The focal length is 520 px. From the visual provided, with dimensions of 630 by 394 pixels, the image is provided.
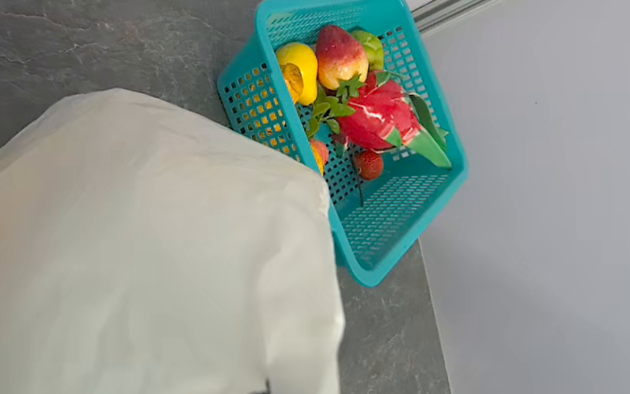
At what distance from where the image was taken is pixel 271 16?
46.0cm

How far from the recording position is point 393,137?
2.104 ft

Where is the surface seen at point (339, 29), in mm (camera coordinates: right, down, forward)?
(27, -186, 597)

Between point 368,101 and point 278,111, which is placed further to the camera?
point 368,101

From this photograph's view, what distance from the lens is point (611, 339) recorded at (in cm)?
74.0

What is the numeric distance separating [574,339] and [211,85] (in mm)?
585

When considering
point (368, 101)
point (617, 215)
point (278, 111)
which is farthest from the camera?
point (617, 215)

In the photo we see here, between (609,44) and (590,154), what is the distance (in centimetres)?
14.3

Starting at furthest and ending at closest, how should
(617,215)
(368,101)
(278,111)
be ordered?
1. (617,215)
2. (368,101)
3. (278,111)

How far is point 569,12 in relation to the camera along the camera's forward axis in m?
0.758

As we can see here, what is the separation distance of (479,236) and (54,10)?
2.184 feet

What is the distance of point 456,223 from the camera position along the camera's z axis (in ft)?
2.803

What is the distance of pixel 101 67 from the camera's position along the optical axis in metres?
0.422

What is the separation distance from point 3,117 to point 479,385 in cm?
73.9

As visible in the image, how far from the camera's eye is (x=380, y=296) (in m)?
0.686

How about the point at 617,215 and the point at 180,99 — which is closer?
the point at 180,99

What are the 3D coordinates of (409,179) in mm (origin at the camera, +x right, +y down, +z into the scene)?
(125, -27, 728)

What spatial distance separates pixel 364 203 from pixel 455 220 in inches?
9.37

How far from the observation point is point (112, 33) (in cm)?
43.9

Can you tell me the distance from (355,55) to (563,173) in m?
0.374

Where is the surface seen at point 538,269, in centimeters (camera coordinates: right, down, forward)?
(31.1, 8.9, 78.8)

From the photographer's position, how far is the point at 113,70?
43.0 centimetres
